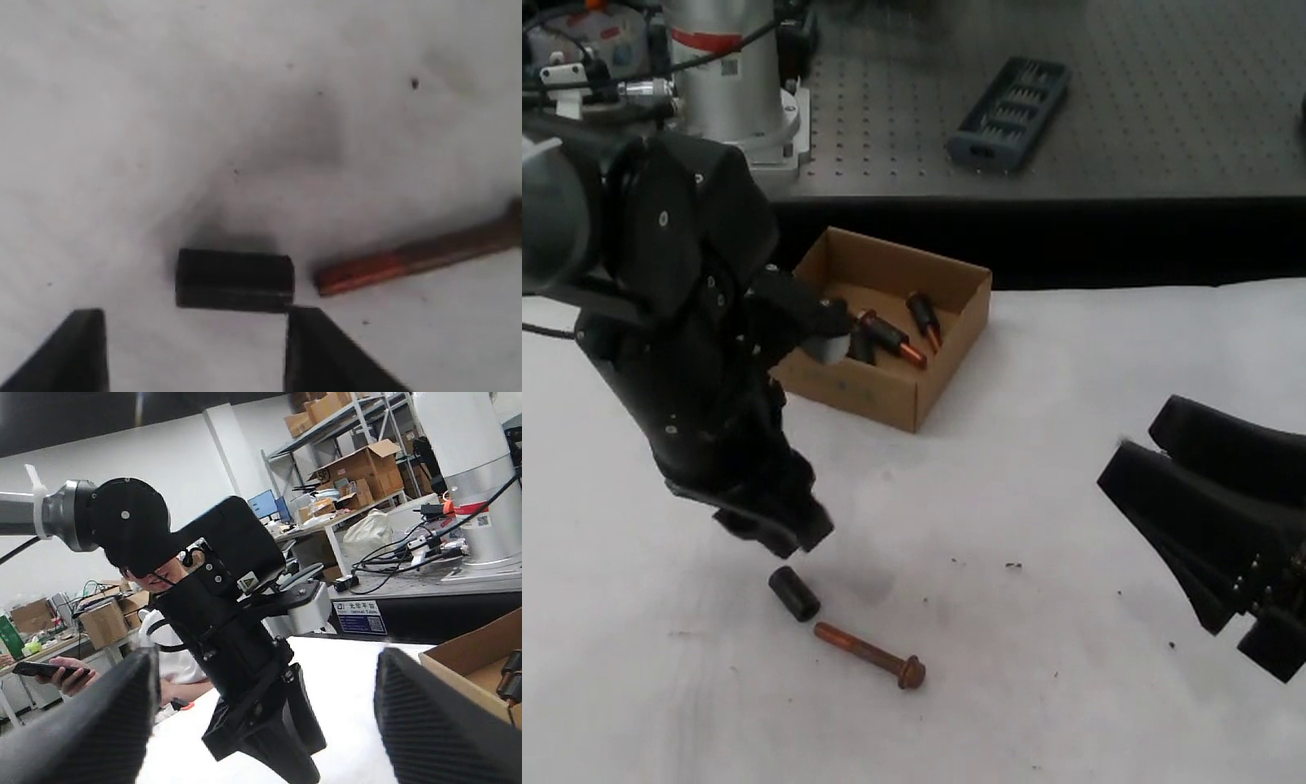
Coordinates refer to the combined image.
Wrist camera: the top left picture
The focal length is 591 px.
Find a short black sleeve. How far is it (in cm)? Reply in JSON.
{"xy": [235, 280], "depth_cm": 17.4}
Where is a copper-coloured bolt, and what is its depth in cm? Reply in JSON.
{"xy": [441, 246], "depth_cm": 18.6}
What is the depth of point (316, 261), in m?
0.192
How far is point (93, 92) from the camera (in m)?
0.183
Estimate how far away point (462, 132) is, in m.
0.191
